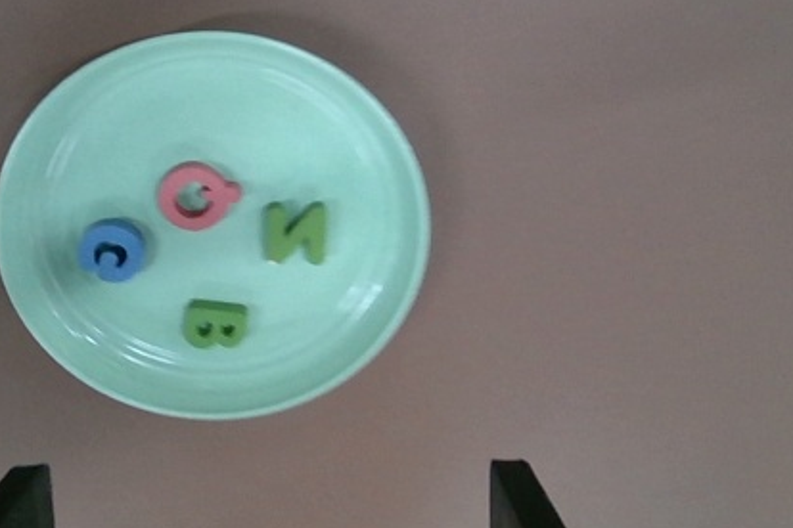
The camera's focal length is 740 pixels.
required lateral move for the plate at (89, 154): left
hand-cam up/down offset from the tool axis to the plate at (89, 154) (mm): up by 63
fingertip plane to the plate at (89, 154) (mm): 187
